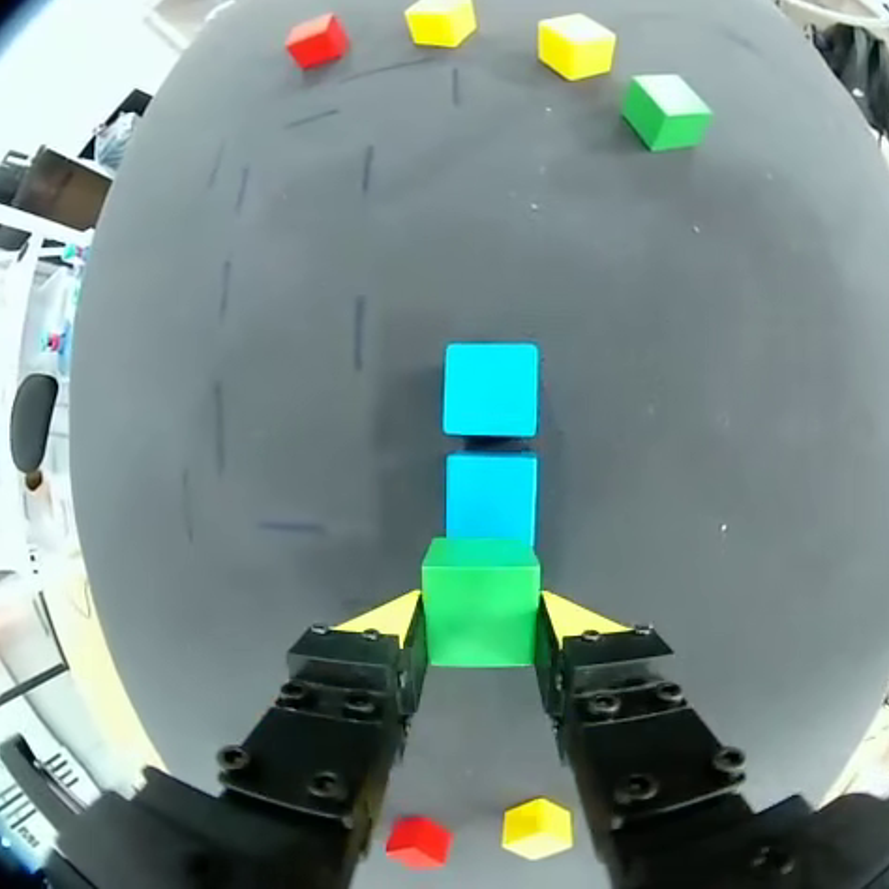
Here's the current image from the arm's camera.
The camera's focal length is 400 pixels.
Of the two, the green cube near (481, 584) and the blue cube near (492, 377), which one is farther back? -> the blue cube
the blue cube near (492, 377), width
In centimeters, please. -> 3.0 cm
